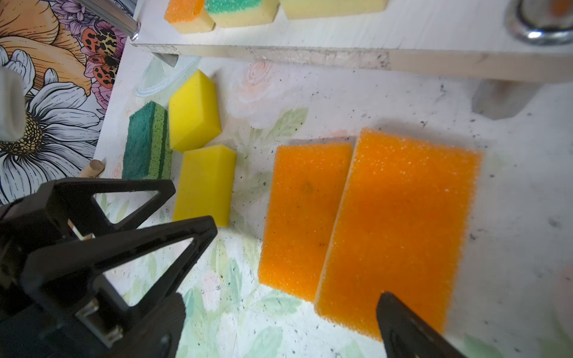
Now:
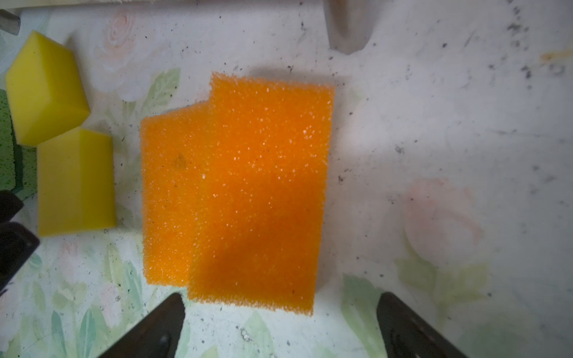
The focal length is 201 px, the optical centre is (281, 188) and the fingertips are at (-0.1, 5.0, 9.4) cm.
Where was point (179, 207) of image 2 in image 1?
[300, 226]
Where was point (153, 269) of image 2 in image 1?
[267, 272]
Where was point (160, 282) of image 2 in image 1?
[271, 285]
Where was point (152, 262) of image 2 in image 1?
[267, 265]
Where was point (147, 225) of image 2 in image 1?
[267, 233]
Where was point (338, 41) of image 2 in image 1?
[487, 107]
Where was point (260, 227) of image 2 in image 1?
[390, 268]
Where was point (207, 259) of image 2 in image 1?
[337, 284]
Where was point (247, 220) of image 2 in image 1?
[378, 258]
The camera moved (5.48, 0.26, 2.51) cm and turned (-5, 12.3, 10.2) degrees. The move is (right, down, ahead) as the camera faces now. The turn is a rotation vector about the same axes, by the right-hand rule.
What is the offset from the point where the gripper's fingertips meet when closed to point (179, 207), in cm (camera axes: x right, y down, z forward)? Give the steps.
Match in image 1: (300, 226)
Lens distortion: small
Without the rotation = (300, 226) rotated by (5, -12.3, -10.2) degrees = (262, 208)
Shift in x = 262 - 179 = 83 px
Pixels from centre = 262 - 281 = -19 px
Depth = (focal length * move right - pixels from centre * move ahead) / shift = (201 * 5.48 - (-19) * 2.51) / 83 = (1101.48 - (-47.69)) / 83 = 1149.17 / 83 = 13.8 cm
Right of the camera = (x - centre x) * depth / focal length = (179 - 281) * 13.8 / 201 = -7.0 cm
Down from the camera = (y - centre y) * depth / focal length = (207 - 188) * 13.8 / 201 = 1.3 cm
Offset = (right, down, depth) - fingertips = (-7.0, 1.3, 13.8) - (-0.1, 5.0, 9.4) = (-6.9, -3.7, 4.4) cm
Between the fingers? no
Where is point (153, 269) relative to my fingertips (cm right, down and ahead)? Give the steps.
Match in image 1: (267, 272)
Lens distortion: small
Without the rotation = (267, 272) rotated by (5, -12.3, -10.2) degrees = (238, 259)
Shift in x = 238 - 153 = 85 px
Pixels from centre = 238 - 281 = -43 px
Depth = (focal length * move right - pixels from centre * move ahead) / shift = (201 * 5.48 - (-43) * 2.51) / 85 = (1101.48 - (-107.93)) / 85 = 1209.41 / 85 = 14.2 cm
Right of the camera ≈ -9.0 cm
Down from the camera ≈ 5.3 cm
Offset = (right, down, depth) - fingertips = (-9.0, 5.3, 14.2) - (-0.1, 5.0, 9.4) = (-8.9, 0.3, 4.8) cm
Between the fingers? no
